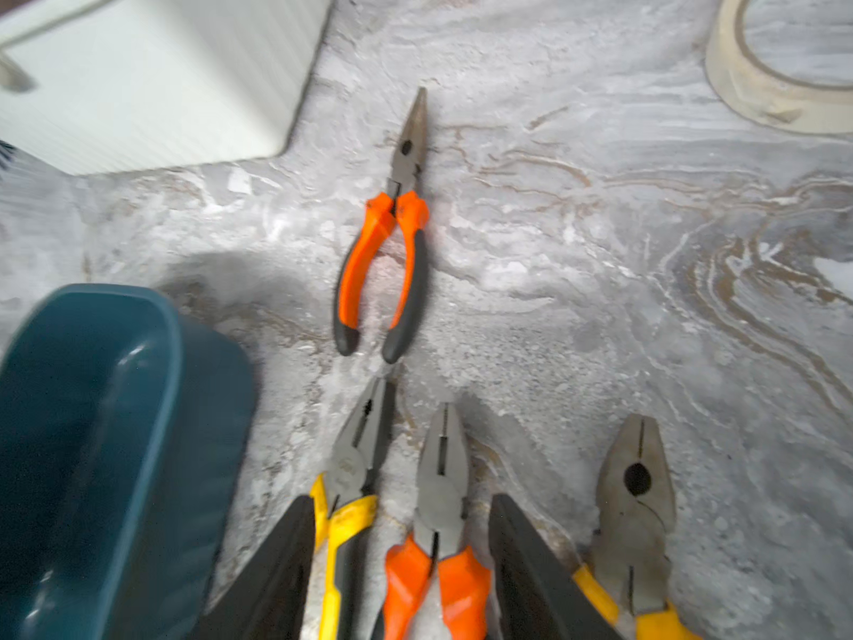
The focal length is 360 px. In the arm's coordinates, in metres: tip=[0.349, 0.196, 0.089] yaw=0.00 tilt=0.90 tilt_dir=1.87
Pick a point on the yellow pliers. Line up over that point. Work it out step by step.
Yellow pliers: at (625, 576)
Spot straight below the gripper: (459, 500)
Gap right in the image ≈ 0.057 m
Gap up in the image ≈ -0.021 m
Image right, in the arm's axes = (cos(yaw), sin(yaw)) = (cos(0.00), sin(0.00)) = (1.000, 0.000)
Image up, in the arm's axes = (-sin(yaw), cos(yaw)) = (0.000, 1.000)
Move = gap right · image right + gap up · image up = 0.057 · (1.000, 0.000) + (-0.021) · (0.000, 1.000) = (0.057, -0.021) m
Goal = tip + move = (0.349, 0.196) + (0.057, -0.021) = (0.406, 0.175) m
Length of the move = √(0.057² + (-0.021)²) = 0.061 m
Lined up to begin with (within 0.02 m)? 0.061 ≥ 0.02, so no
